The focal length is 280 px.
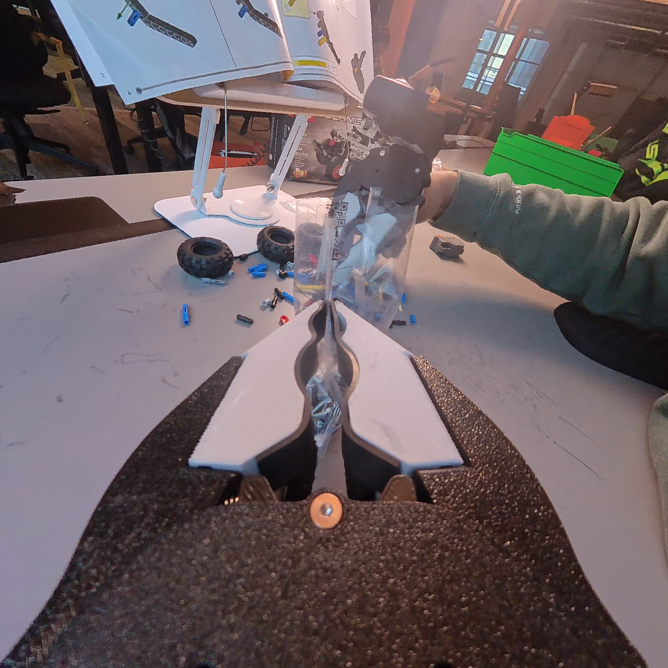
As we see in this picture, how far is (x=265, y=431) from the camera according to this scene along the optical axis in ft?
0.234

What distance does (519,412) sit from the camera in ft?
0.895

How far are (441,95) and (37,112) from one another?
4089 millimetres

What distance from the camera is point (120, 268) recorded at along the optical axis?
0.948 ft

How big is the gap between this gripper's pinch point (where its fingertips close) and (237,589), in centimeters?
12.3

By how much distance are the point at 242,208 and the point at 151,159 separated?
1741mm

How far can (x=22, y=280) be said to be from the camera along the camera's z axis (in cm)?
25.1

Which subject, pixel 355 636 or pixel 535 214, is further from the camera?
pixel 535 214

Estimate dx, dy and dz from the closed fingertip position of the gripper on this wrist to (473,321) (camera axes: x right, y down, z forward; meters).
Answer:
(0.182, -0.001, 0.213)

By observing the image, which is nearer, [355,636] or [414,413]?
[355,636]

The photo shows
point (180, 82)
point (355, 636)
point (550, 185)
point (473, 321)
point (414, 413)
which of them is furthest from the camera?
point (550, 185)

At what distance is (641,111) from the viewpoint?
3.809m

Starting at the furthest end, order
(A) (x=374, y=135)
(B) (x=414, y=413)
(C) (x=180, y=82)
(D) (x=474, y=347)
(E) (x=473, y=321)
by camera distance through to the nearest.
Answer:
(A) (x=374, y=135), (E) (x=473, y=321), (D) (x=474, y=347), (C) (x=180, y=82), (B) (x=414, y=413)

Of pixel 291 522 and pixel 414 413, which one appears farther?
pixel 414 413

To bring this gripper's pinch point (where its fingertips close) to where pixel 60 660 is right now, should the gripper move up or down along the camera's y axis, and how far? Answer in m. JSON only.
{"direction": "down", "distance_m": 0.058}

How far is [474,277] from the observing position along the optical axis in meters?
0.456

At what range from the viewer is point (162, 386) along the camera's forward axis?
0.211m

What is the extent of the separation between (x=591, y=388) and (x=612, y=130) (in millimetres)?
5456

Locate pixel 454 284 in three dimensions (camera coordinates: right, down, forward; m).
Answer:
(0.183, -0.075, 0.426)

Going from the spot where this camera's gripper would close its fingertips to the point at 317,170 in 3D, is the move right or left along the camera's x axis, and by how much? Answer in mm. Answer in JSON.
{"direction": "left", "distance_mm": 34}

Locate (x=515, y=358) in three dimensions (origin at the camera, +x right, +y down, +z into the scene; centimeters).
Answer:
(21.5, 2.9, 33.1)

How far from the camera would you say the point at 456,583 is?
0.143 ft

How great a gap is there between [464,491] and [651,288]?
1.462 ft

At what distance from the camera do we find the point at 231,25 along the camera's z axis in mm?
229

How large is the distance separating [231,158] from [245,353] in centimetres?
226.1

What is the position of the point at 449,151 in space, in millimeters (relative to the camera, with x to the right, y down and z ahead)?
(378, -595, 915)

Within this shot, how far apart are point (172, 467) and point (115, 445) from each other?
15.8cm
